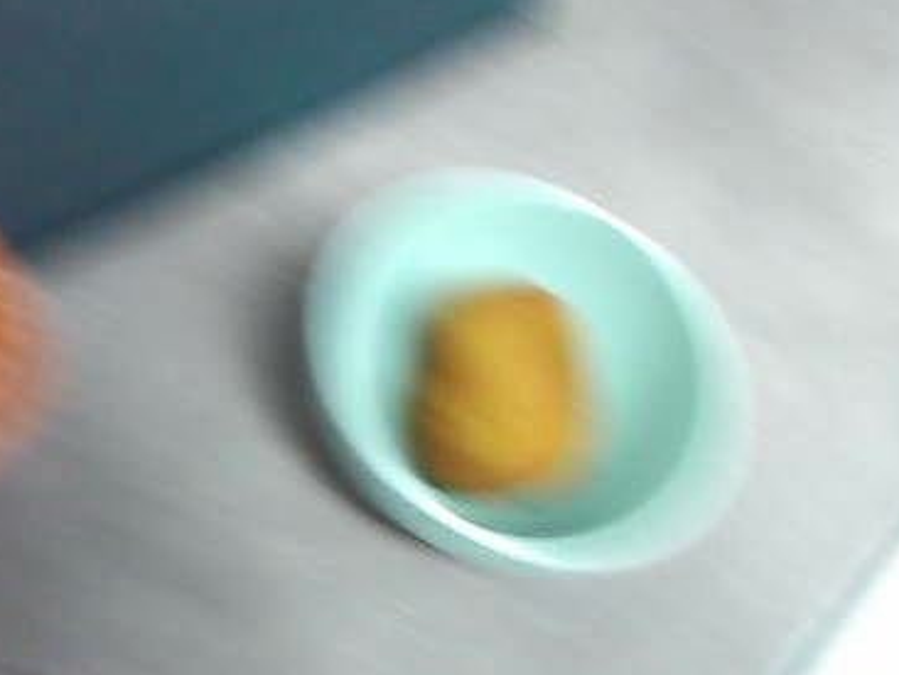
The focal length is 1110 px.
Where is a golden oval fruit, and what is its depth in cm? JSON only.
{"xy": [502, 386], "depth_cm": 31.7}
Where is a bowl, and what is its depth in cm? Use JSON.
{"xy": [708, 398], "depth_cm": 34.1}
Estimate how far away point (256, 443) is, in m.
0.33
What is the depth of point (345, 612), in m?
0.32
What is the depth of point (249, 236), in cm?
35.3
